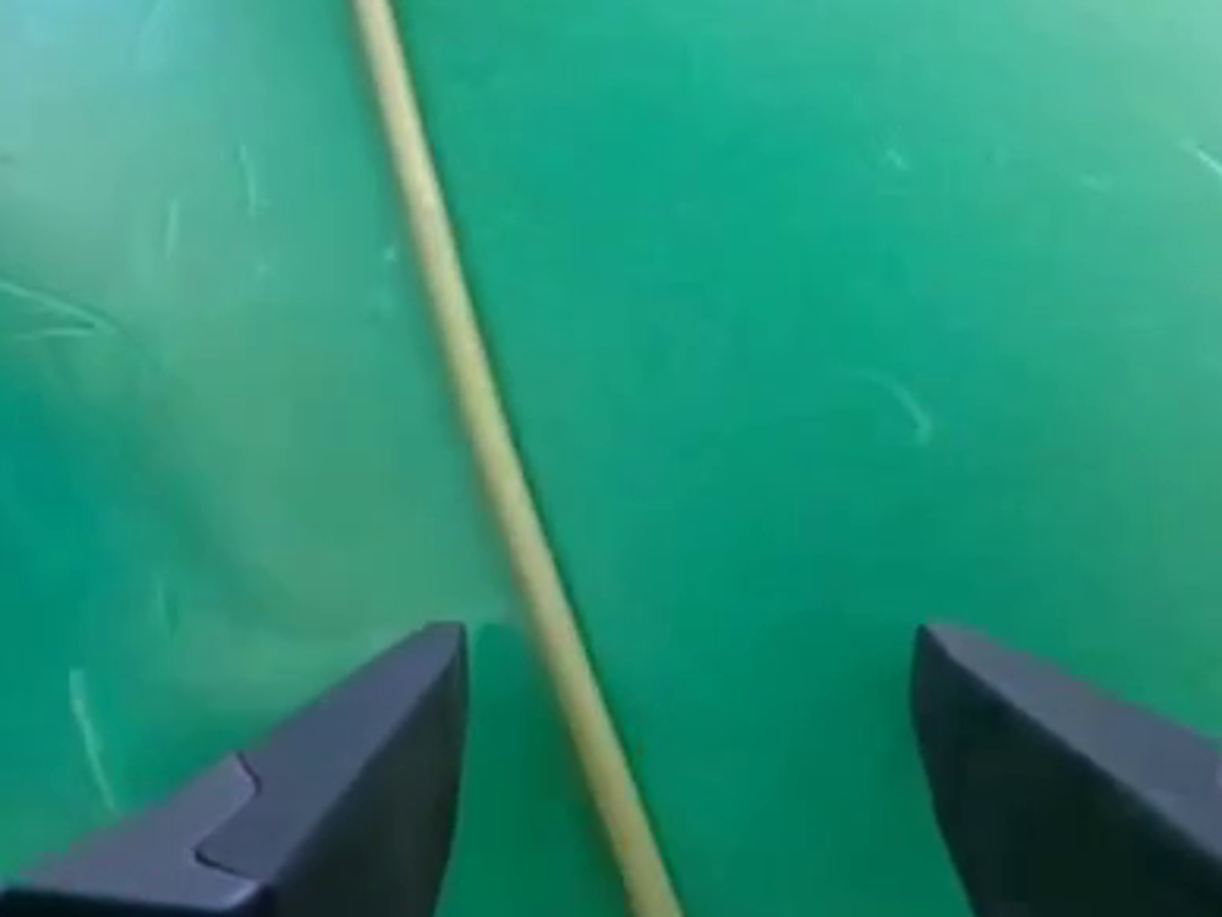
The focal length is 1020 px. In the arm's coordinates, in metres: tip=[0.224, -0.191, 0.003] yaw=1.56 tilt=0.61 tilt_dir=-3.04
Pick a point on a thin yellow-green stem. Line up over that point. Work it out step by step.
Thin yellow-green stem: at (514, 527)
Where the gripper would land: (716, 679)
Error right in the image ≈ -0.023 m
Error up in the image ≈ 0.018 m
Image right, in the arm's axes = (cos(yaw), sin(yaw)) = (cos(1.56), sin(1.56)) = (0.011, 1.000)
Image up, in the arm's axes = (-sin(yaw), cos(yaw)) = (-1.000, 0.011)
Move = error right × image right + error up × image up = -0.023 × (0.011, 1.000) + 0.018 × (-1.000, 0.011) = (-0.018, -0.023) m
New position = tip + move = (0.224, -0.191) + (-0.018, -0.023) = (0.206, -0.214) m
Length of the move = √((-0.018)² + (-0.023)²) = 0.029 m
Lined up already (within 0.02 m)? 0.029 ≥ 0.02, so no
